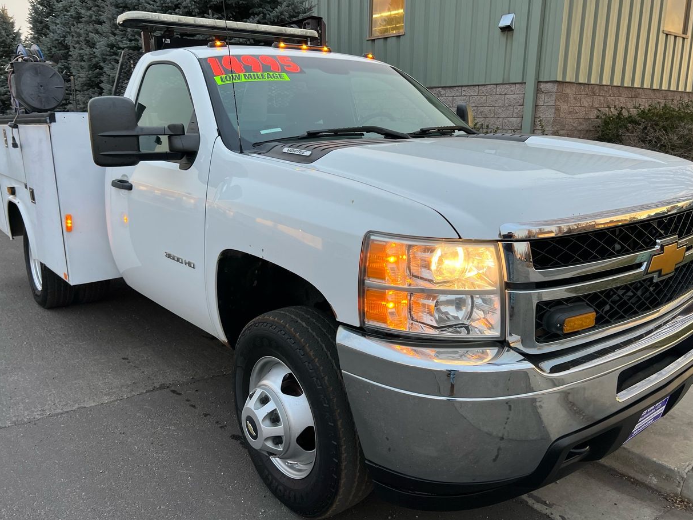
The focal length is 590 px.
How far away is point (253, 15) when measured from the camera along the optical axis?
8.87 m

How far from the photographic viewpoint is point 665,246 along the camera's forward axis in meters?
2.27

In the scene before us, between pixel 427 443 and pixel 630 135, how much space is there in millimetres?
8414

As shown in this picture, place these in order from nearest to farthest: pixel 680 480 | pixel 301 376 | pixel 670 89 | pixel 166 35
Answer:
pixel 301 376
pixel 680 480
pixel 166 35
pixel 670 89

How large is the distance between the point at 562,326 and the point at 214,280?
5.54ft

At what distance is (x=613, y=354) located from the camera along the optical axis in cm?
208

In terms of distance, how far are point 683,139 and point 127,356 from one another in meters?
8.54

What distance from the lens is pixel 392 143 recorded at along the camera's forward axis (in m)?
2.81

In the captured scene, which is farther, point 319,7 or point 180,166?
point 319,7

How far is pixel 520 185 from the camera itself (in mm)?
2035

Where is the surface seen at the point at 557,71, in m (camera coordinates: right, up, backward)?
(3.01, 2.68, -8.39)

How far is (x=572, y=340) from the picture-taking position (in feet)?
6.66

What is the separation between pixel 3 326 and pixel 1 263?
2.65 m

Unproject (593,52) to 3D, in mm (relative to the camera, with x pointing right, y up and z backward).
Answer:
(3699, 3111, -8836)

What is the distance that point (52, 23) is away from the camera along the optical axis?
46.5 feet

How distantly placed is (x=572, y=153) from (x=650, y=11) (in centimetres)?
890

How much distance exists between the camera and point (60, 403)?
12.2 feet

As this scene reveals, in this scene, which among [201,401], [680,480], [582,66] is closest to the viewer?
[680,480]

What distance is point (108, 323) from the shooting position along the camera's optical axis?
203 inches

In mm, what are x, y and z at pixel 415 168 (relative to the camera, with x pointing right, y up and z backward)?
(259, 346, -2234)

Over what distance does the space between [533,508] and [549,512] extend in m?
0.07

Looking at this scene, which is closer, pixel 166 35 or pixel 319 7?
pixel 166 35

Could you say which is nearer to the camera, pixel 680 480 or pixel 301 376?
pixel 301 376
